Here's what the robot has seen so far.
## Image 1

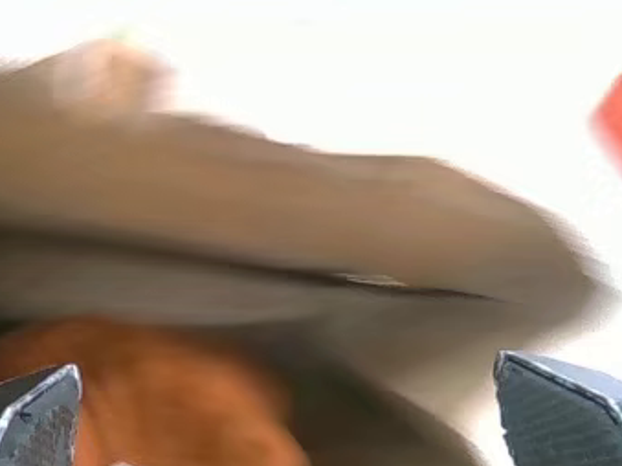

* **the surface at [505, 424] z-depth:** 10 cm.
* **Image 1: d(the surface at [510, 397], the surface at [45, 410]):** 6 cm.
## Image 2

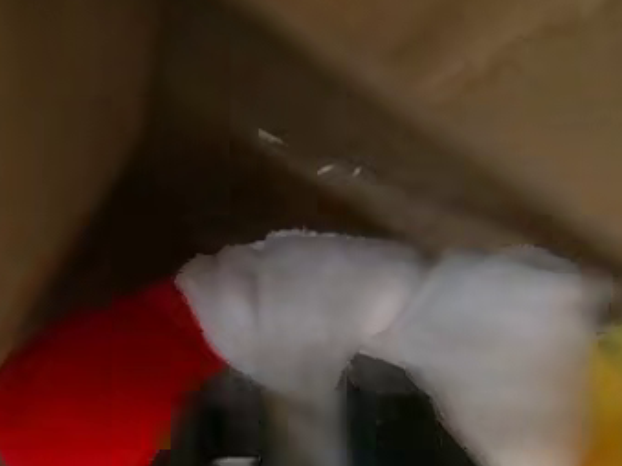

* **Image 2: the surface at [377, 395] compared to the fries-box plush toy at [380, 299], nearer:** The surface at [377, 395].
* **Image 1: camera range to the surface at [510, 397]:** 10 cm.
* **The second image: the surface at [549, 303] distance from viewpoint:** 11 cm.
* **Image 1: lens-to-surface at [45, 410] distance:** 8 cm.
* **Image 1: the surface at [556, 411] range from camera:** 9 cm.
